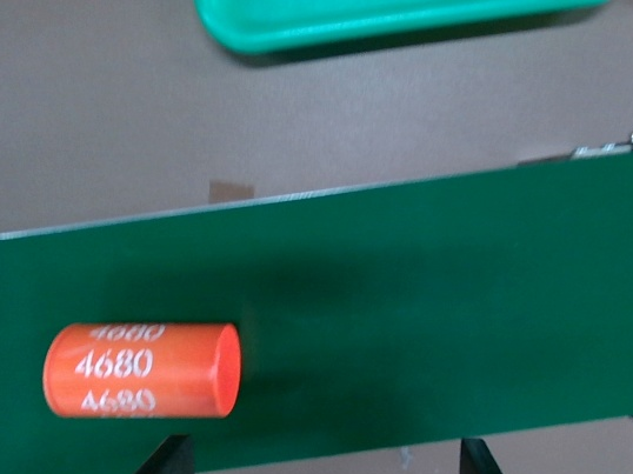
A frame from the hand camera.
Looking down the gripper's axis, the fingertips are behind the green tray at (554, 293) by 3 in.
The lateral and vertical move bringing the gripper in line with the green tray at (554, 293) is 5 in to the right and 2 in up.
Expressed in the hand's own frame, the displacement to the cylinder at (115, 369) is 4 in to the left, 1 in up and 2 in forward.
